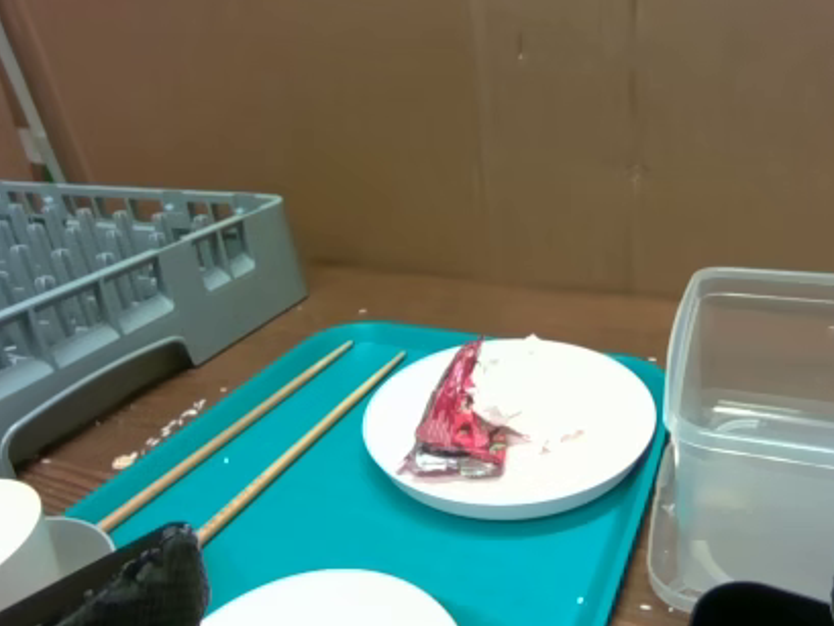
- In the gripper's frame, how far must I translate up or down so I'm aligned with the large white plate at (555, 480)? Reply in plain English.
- In gripper coordinates, the vertical correction needed to align with the large white plate at (555, 480) is 17.2 cm down.
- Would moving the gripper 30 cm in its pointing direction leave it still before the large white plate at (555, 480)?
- no
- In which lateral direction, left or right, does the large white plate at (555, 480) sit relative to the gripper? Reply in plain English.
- With the gripper as reference, the large white plate at (555, 480) sits to the right.
